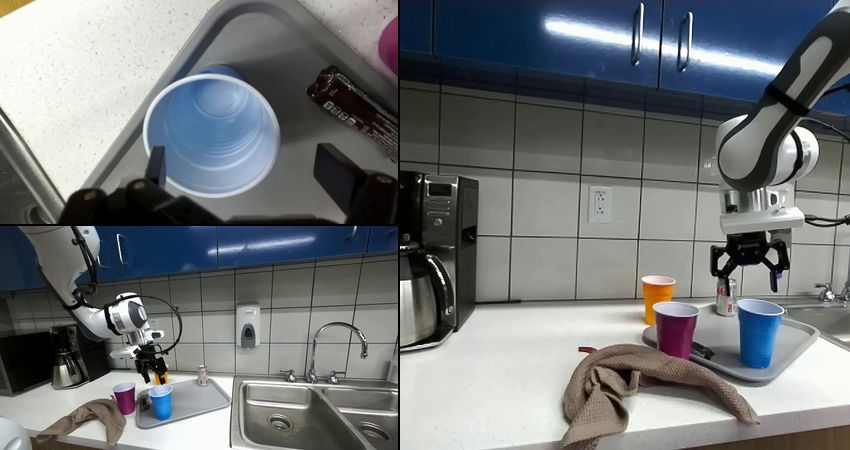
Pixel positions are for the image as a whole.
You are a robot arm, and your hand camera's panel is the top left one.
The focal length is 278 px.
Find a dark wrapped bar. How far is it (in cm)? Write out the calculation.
Position in the image: (364, 115)
Edge pixels: (356, 129), (376, 103)
Apparent size = √((376 − 356)² + (129 − 103)²) = 33 px
Physical size ≈ 2.9 cm
Depth = focal length × physical size / apparent size = 278 × 2.9 / 33 = 24.4 cm
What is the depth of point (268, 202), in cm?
34.7
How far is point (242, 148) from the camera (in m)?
0.24
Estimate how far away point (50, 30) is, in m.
0.30
